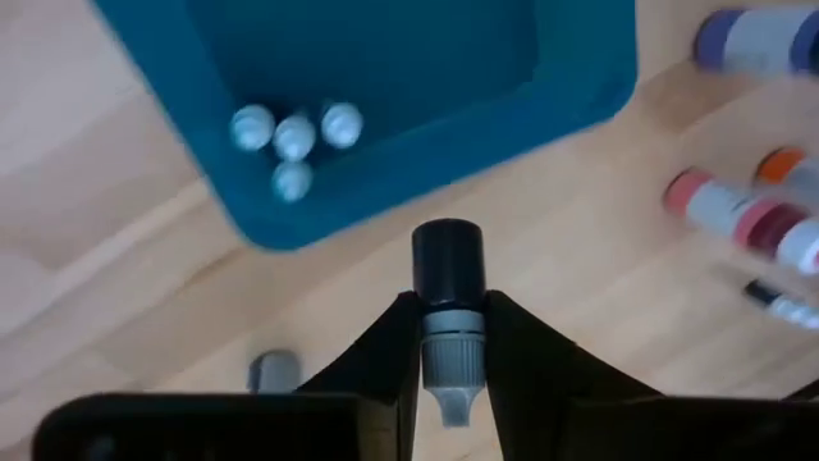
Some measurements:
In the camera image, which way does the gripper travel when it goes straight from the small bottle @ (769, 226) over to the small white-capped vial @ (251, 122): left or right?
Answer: Left
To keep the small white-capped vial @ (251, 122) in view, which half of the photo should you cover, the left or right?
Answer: Right
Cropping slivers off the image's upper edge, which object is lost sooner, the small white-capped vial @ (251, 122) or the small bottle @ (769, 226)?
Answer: The small white-capped vial
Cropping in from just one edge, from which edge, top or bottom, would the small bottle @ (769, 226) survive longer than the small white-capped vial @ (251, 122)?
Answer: Top
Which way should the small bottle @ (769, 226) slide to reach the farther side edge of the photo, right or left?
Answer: Left
